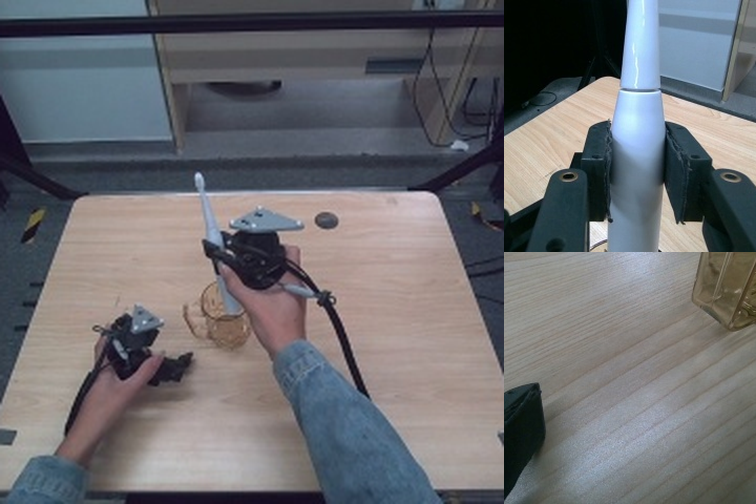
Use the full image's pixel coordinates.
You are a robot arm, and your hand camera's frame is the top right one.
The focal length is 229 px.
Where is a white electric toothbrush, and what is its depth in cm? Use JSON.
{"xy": [637, 152], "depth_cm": 8.7}
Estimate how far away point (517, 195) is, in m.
0.32
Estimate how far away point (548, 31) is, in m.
1.48
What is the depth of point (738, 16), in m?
1.11
